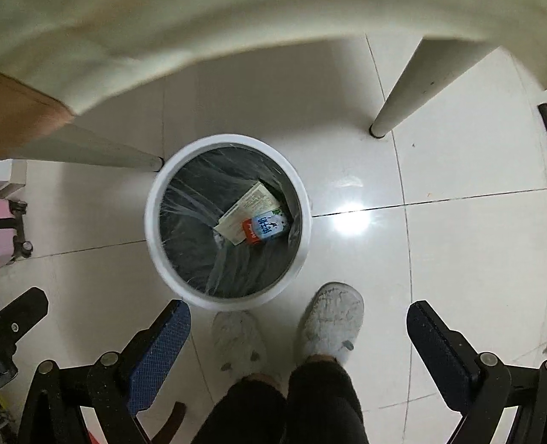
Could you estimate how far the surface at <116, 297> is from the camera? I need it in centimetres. The depth is 54.0cm.
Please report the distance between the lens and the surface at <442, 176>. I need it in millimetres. Roughly 431mm.
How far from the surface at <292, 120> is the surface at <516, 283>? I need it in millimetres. Around 641mm.
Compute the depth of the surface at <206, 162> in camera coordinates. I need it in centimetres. It's 38.4cm away.
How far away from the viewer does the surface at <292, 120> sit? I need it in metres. I'd say 0.468m.
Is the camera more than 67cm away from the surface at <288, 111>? no
